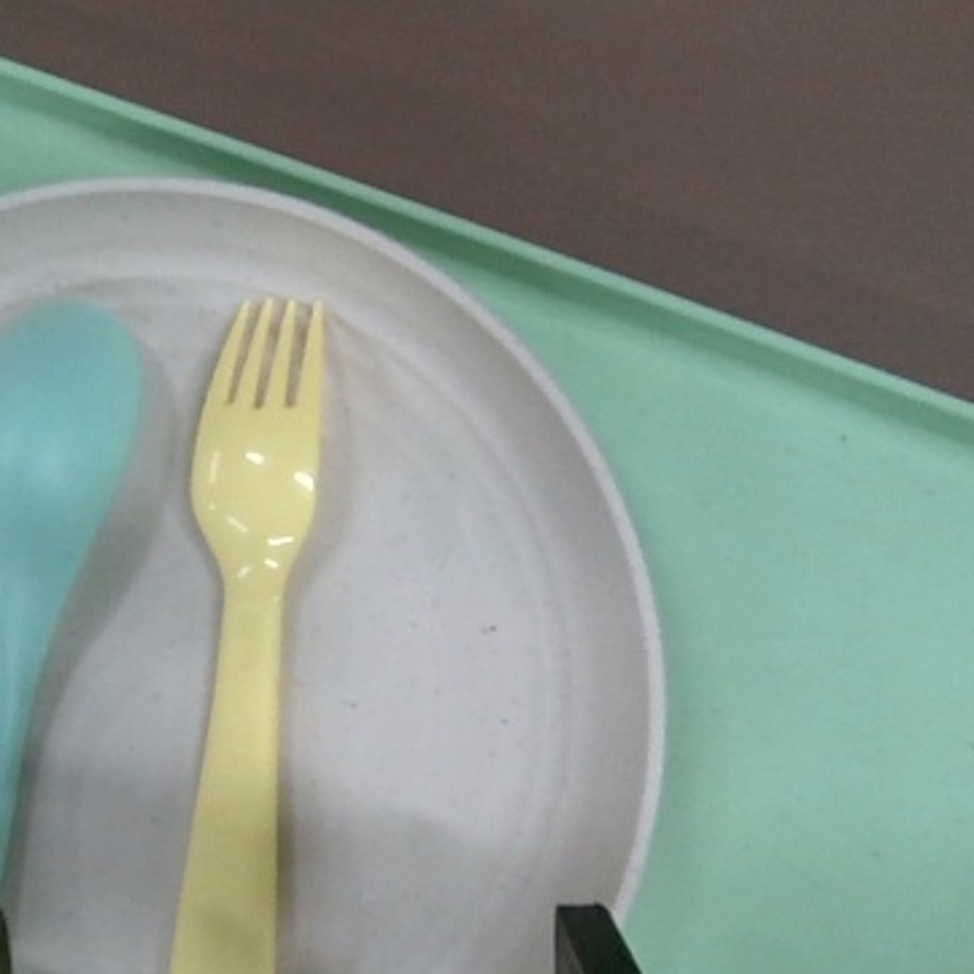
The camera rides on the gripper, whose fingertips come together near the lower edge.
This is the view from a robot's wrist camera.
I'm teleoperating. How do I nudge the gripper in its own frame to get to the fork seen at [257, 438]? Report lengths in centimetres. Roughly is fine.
Move the gripper 1 centimetre to the left, 8 centimetres up and 5 centimetres forward.
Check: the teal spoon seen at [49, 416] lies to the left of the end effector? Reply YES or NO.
YES
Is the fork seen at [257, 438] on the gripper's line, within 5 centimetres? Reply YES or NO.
NO
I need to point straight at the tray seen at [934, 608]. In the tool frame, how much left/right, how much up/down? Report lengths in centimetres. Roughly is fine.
The in-plane displacement from the gripper axis to the tray seen at [934, 608] amounts to 13 centimetres to the right and 4 centimetres up.
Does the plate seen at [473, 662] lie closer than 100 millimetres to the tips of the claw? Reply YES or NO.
YES
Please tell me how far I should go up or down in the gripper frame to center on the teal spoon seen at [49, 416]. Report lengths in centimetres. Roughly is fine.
The gripper should go 8 centimetres up.
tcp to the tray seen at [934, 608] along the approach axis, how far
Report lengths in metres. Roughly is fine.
Looks like 0.05 metres.
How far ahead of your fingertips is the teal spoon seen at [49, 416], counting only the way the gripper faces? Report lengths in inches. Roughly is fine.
About 2 inches, forward only.
